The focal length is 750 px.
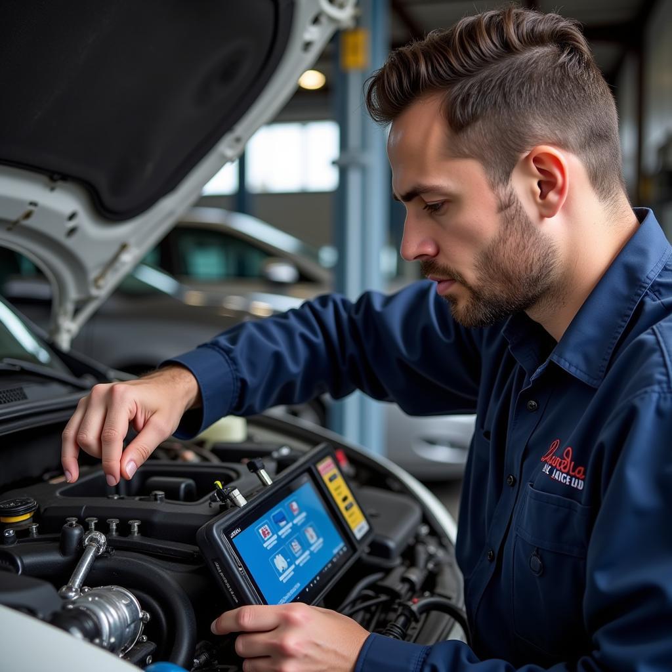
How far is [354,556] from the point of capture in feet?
4.45

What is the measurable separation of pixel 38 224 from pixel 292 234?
13.0 m

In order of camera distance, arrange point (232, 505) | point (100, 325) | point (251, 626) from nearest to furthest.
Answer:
point (251, 626) → point (232, 505) → point (100, 325)

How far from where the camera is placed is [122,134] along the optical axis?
5.12ft

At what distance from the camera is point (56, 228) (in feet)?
5.65

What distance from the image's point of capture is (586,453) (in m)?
1.01

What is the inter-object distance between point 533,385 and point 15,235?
120 cm

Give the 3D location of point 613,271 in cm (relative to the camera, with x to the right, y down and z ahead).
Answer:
(40, -9, 107)

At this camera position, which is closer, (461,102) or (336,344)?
(461,102)

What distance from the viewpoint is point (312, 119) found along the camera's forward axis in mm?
13844

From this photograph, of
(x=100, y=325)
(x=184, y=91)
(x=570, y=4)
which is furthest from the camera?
(x=570, y=4)

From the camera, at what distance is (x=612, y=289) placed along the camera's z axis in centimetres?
107

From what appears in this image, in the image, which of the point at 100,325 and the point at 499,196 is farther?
the point at 100,325

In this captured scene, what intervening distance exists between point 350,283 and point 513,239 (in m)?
2.11

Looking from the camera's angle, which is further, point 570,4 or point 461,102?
point 570,4

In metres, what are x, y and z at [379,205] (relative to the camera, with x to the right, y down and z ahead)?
(0.19, -0.56, 3.18)

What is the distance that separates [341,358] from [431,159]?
0.62 meters

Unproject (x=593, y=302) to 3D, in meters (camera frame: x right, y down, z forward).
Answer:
(0.37, -0.05, 1.07)

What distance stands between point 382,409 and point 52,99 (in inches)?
90.0

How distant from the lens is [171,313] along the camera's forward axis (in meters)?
3.94

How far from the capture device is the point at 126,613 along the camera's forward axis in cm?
95

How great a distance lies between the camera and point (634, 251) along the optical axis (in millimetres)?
1078

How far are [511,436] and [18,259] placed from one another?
399cm
